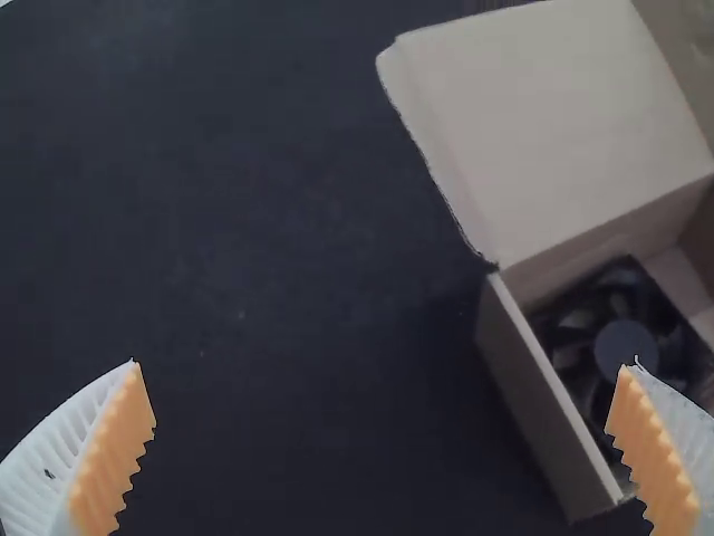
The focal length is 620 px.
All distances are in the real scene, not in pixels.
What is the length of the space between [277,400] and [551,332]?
171 millimetres

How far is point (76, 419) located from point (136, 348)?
0.289m

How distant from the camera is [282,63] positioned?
1.618 ft

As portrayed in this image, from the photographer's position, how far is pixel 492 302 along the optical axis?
30.1 centimetres

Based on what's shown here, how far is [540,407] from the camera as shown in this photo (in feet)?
0.960

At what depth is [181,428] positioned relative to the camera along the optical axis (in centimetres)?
35.1

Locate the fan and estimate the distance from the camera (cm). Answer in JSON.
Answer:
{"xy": [608, 341], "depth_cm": 33.5}

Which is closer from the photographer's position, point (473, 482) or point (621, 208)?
point (621, 208)

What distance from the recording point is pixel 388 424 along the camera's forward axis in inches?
13.73

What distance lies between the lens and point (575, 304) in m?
0.365

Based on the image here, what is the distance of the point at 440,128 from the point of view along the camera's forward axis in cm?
29.4

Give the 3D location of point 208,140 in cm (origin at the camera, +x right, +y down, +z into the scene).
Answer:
(-13.9, -10.9, 45.6)

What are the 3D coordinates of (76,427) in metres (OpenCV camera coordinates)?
(-0.061, 0.029, 0.104)

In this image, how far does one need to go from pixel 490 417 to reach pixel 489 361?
33 millimetres

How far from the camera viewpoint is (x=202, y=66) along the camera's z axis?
1.637 ft

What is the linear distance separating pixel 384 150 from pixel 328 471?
0.231 metres

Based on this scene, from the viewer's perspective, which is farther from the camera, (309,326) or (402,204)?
(402,204)

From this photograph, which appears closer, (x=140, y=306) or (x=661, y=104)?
(x=661, y=104)
